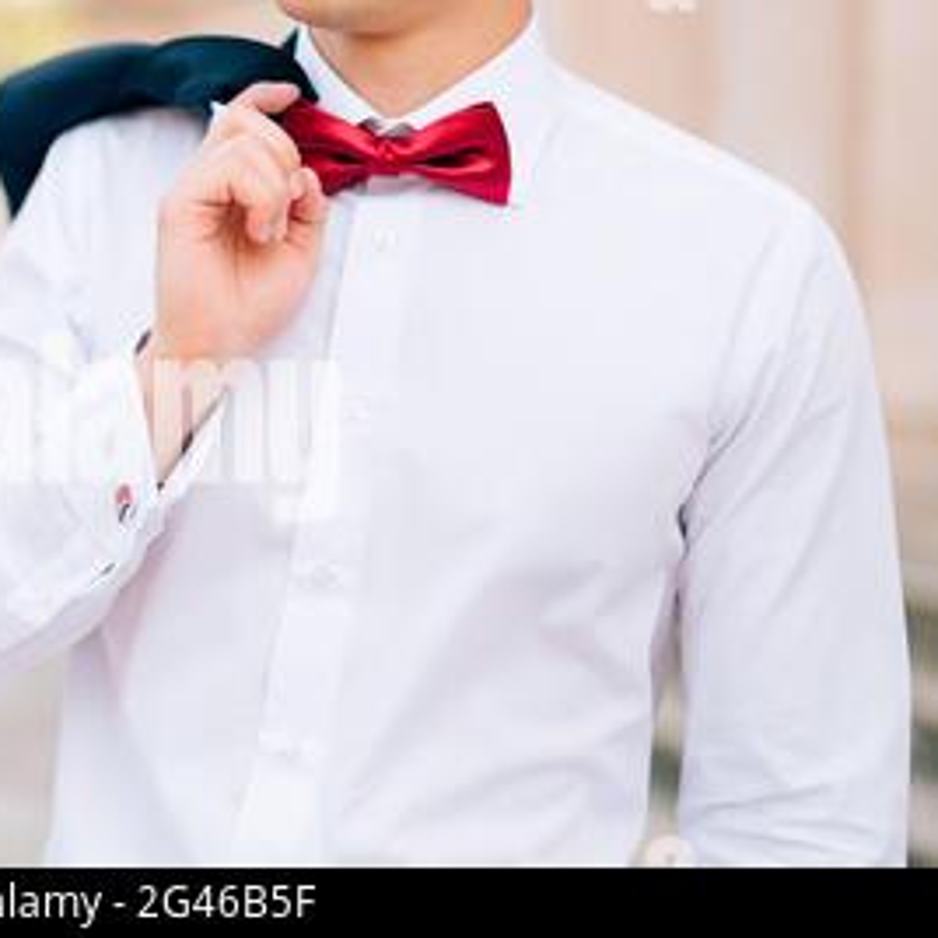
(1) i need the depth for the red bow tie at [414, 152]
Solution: About 191.5 centimeters.
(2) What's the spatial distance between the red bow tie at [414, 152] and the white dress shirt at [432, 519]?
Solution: About 21.2 centimeters.
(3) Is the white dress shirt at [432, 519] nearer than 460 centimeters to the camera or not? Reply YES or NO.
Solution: YES.
